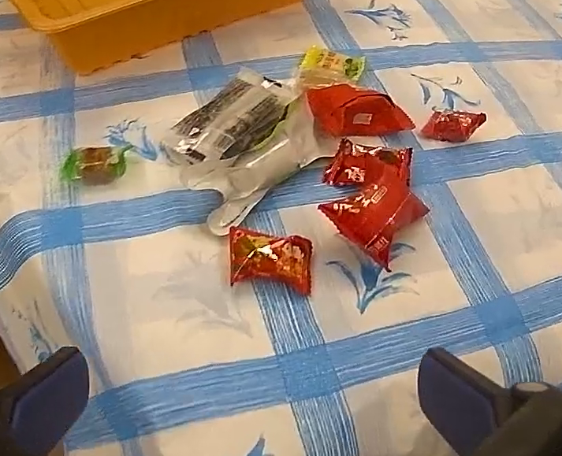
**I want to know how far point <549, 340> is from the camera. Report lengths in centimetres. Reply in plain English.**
The estimated depth of point <549, 340> from the camera is 30.5 centimetres.

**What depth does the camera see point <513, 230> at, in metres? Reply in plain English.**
Along the camera's viewing axis, point <513, 230> is 0.353 metres out.

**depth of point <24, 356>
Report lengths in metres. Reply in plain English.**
Point <24, 356> appears at a camera distance of 0.346 metres.

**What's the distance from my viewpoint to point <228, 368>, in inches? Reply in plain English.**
Looking through the camera, point <228, 368> is about 11.1 inches away.

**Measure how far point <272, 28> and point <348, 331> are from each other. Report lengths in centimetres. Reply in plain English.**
As the crow flies, point <272, 28> to point <348, 331> is 27.5 centimetres.

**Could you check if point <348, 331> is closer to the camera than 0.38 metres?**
yes

